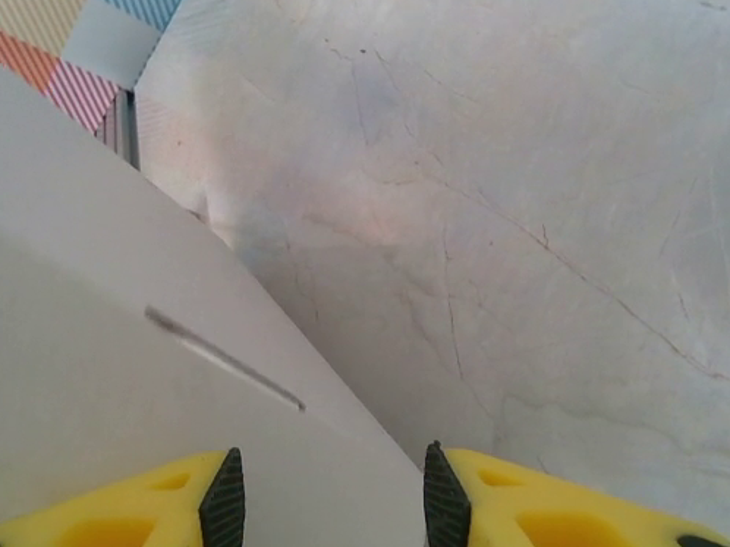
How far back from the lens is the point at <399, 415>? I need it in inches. Roughly 8.3 inches
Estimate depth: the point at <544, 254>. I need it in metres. Roughly 0.185 metres
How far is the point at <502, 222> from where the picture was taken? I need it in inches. Roughly 7.9 inches
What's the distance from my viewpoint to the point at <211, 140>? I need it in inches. Roughly 16.4 inches
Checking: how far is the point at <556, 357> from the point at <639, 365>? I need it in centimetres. Roughly 2.4 centimetres
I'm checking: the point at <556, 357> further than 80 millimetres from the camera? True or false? True
